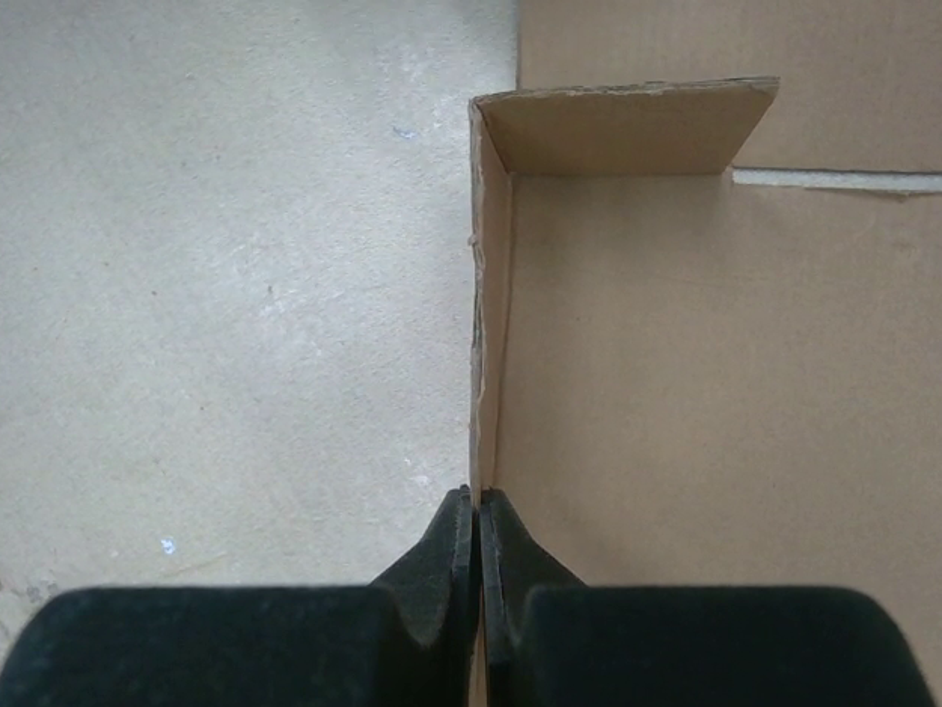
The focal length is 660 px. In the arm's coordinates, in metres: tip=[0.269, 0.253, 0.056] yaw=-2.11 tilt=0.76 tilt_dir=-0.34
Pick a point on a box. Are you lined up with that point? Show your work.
Box: at (796, 368)
Where the gripper would land if lowered straight down: (507, 449)
Offset right in the image ≈ 0.079 m
Offset up in the image ≈ 0.025 m
Image right, in the arm's axes = (cos(yaw), sin(yaw)) = (cos(-2.11), sin(-2.11)) = (-0.513, -0.858)
Image up, in the arm's axes = (-sin(yaw), cos(yaw)) = (0.858, -0.513)
Move = offset right · image right + offset up · image up = 0.079 · (-0.513, -0.858) + 0.025 · (0.858, -0.513) = (-0.019, -0.081) m
Goal = tip + move = (0.269, 0.253) + (-0.019, -0.081) = (0.250, 0.172) m
Length of the move = √((-0.019)² + (-0.081)²) = 0.083 m
Lined up (within 0.02 m)? 0.083 ≥ 0.02, so no
